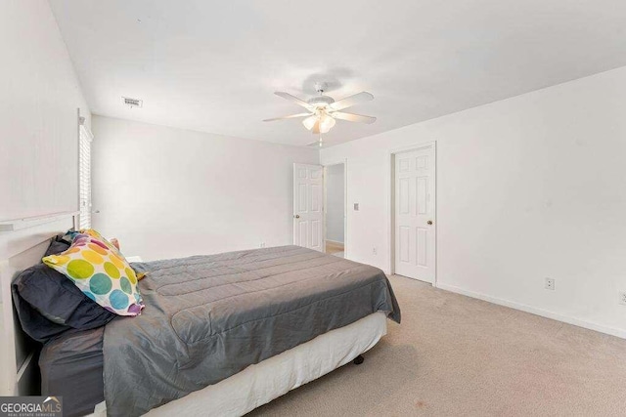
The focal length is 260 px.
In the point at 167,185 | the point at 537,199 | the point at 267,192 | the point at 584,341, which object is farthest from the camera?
the point at 267,192

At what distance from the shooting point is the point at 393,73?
2391 millimetres

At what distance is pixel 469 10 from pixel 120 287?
254cm

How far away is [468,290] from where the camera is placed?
11.1 ft

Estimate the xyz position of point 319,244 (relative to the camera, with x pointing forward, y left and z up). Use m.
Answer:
(5.66, -0.14, -0.78)

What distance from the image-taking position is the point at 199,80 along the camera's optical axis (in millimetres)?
2510

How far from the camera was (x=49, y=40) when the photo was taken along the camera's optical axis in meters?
1.60

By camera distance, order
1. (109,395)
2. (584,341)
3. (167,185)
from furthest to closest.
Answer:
(167,185) > (584,341) > (109,395)

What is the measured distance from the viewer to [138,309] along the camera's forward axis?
1.34 m

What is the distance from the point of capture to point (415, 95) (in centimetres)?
289

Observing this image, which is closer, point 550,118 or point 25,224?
point 25,224

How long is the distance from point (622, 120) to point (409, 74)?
1.91 meters

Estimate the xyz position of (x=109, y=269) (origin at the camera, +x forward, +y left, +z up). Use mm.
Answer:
(1309, 1017, -302)

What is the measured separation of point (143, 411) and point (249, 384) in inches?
20.5

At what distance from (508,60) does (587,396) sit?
2.51 m

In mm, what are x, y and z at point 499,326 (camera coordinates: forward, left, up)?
(2588, -1837, -1167)

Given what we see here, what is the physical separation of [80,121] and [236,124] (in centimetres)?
184

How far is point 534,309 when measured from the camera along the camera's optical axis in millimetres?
2838

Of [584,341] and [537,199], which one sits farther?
[537,199]

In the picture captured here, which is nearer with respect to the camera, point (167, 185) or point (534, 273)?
point (534, 273)

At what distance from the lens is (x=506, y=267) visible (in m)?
3.05

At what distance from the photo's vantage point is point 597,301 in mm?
2465

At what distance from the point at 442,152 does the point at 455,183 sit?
46cm
